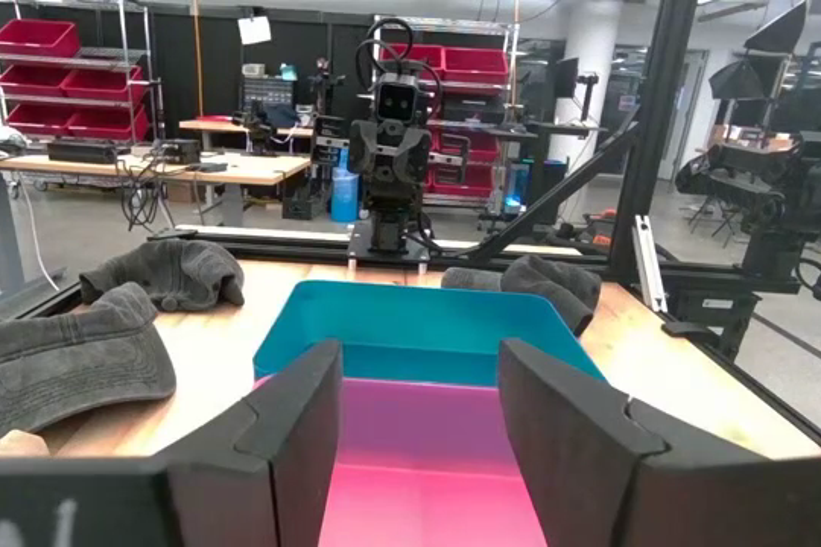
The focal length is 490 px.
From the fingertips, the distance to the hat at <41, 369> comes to 14.9 in.
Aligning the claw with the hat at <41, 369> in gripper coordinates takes 10.6 in left and 5.4 in down.
